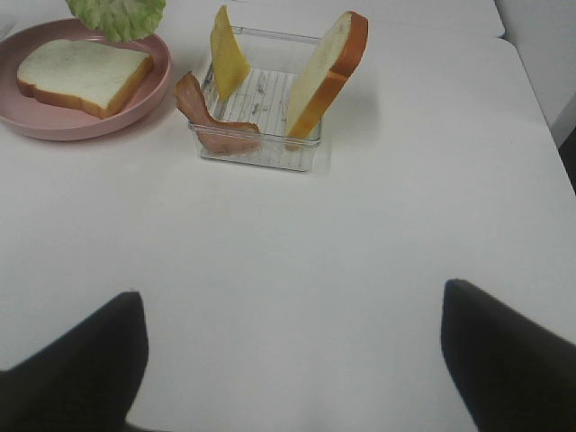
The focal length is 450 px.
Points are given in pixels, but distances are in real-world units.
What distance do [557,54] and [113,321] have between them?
0.607 meters

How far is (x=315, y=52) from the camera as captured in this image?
500 millimetres

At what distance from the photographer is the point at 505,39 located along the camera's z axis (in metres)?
0.689

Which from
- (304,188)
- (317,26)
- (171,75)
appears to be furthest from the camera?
(317,26)

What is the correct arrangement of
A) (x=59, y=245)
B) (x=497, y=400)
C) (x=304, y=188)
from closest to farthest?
1. (x=497, y=400)
2. (x=59, y=245)
3. (x=304, y=188)

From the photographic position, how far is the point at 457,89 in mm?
582

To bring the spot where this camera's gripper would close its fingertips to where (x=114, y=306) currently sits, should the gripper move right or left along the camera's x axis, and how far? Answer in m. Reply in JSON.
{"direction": "left", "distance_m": 0.040}

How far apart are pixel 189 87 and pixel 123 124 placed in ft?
0.320

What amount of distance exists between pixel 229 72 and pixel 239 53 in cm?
3.2

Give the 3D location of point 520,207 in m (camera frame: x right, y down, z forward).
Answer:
(0.237, 0.007, 0.463)

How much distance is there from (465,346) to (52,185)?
1.408 feet

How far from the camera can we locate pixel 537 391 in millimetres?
80

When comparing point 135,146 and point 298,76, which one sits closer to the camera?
point 135,146

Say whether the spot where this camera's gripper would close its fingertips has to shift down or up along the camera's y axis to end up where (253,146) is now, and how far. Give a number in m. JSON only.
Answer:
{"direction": "up", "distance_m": 0.086}

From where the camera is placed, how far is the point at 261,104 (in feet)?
1.762

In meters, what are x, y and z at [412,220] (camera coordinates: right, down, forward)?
(0.122, 0.020, 0.443)

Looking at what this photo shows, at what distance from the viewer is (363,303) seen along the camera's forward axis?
1.253 feet

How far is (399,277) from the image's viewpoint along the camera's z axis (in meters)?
0.400

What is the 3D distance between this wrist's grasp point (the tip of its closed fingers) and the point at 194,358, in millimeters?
251

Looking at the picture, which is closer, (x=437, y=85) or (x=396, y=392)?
(x=396, y=392)

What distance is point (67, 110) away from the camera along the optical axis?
49.9 cm

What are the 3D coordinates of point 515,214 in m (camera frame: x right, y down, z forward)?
(0.228, 0.015, 0.457)

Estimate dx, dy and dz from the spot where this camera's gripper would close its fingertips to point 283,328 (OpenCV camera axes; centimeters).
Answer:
(-0.4, 7.2, 24.2)

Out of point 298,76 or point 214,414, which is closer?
point 214,414

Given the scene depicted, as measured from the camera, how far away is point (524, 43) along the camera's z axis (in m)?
0.632

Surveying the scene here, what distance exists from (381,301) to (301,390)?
102 millimetres

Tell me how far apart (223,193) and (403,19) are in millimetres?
428
